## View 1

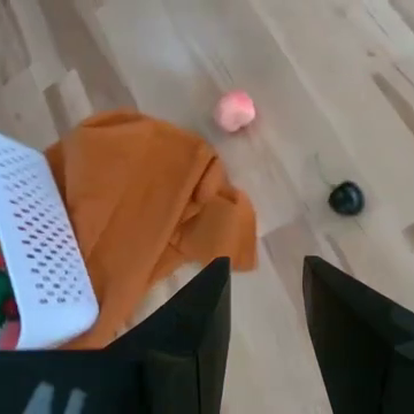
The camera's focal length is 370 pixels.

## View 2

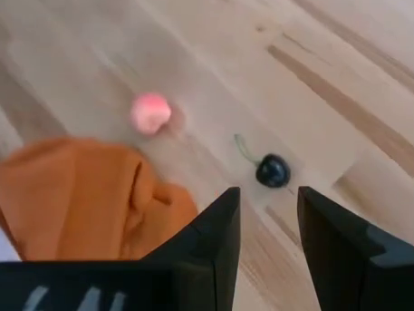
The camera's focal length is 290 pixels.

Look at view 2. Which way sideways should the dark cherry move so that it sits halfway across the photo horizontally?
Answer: Left
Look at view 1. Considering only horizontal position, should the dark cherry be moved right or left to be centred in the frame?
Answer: Left
